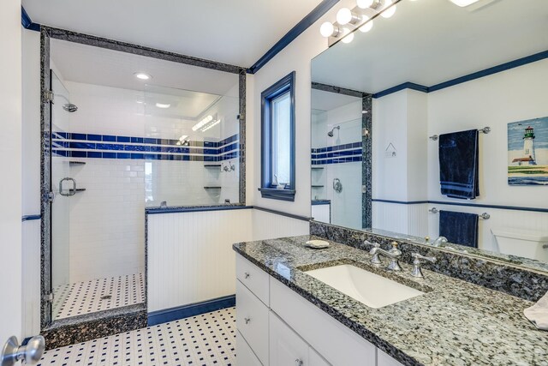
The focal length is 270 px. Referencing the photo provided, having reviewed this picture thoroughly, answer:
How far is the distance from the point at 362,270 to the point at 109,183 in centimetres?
318

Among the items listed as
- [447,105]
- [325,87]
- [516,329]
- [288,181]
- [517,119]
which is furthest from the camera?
[288,181]

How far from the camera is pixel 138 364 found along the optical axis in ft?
6.08

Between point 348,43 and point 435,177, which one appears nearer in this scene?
point 435,177

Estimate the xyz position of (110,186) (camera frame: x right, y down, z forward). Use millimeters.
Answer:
(-1974, 41, 3324)

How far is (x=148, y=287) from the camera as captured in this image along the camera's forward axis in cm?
234

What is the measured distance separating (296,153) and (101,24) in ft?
5.63

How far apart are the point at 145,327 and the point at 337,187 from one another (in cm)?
198

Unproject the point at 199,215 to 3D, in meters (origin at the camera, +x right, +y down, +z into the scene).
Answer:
(-0.70, 0.30, 2.56)

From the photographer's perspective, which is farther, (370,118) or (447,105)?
(370,118)

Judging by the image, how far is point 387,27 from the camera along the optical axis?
56.1 inches

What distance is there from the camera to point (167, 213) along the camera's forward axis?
7.94 feet

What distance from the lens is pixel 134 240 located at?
3445mm

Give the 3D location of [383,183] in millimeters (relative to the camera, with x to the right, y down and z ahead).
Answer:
(589, 5, 1483)

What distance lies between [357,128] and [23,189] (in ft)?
7.72

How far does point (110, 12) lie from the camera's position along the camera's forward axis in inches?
73.5

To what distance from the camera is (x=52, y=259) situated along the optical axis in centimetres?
222

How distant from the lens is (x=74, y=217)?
10.4 ft

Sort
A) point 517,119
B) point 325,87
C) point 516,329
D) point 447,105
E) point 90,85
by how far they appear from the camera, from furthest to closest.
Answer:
point 90,85, point 325,87, point 447,105, point 517,119, point 516,329

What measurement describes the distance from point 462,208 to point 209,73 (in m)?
2.51

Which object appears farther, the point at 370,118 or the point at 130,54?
the point at 130,54

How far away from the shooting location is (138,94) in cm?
342

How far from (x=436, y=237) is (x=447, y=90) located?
63cm
